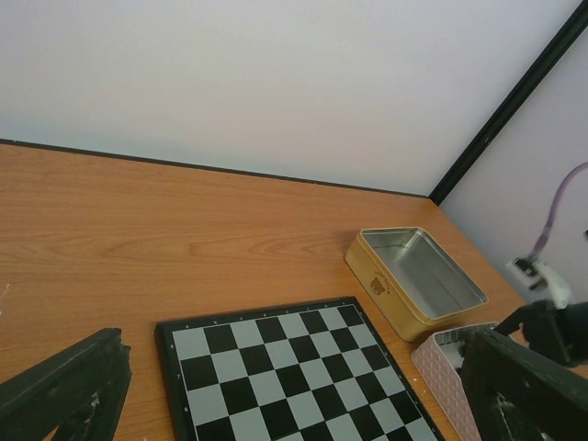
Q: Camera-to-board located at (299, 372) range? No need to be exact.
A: Roughly 0.07m.
